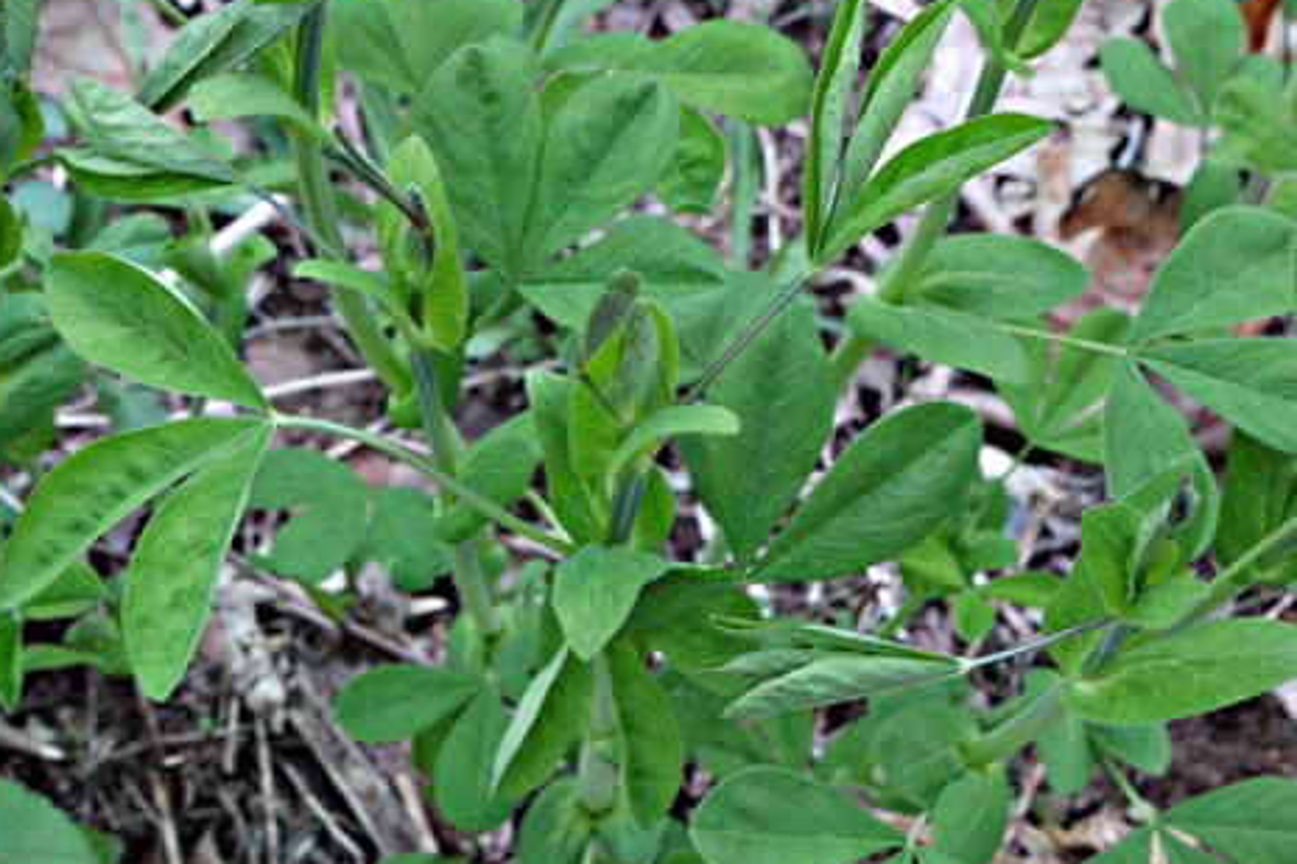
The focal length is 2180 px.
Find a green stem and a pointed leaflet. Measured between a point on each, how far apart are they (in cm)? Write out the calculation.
Green stem: at (328, 211), depth ≈ 41.7 cm
Pointed leaflet: at (185, 566), depth ≈ 38.2 cm
Difference in the image plane ≈ 6.8 cm
Depth difference = 41.7 − 38.2 = 3.5 cm
Straight-line distance = √(difference in the image plane² + depth difference²) = √(6.8² + 3.5²) = 7.6 cm
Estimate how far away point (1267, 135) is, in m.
0.52
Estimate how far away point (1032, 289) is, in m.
0.47
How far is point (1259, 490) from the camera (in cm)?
43.4
